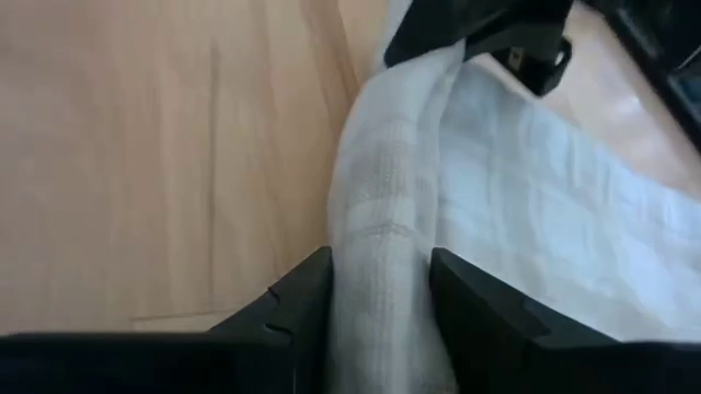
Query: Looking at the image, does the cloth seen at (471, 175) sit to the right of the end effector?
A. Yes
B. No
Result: A.
